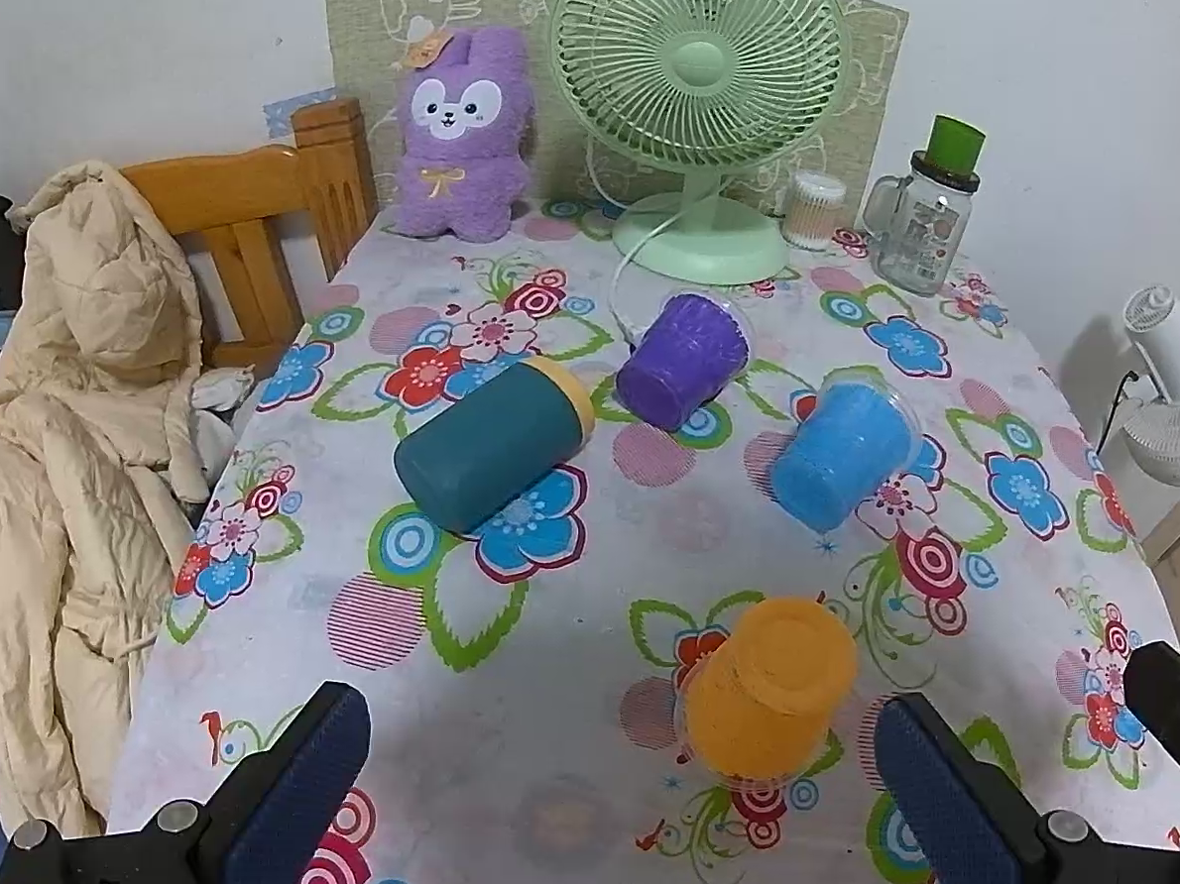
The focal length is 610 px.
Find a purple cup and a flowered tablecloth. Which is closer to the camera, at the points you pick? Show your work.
Purple cup: pixel (684, 373), depth ≈ 36.7 cm
Flowered tablecloth: pixel (512, 714), depth ≈ 28.3 cm
Depths: 28.3 < 36.7
Closer: flowered tablecloth
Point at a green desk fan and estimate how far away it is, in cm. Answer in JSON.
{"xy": [697, 110], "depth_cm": 36.2}
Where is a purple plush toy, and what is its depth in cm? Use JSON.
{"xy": [461, 134], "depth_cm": 47.1}
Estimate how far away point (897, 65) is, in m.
0.467
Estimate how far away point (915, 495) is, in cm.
38.1
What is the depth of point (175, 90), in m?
0.437
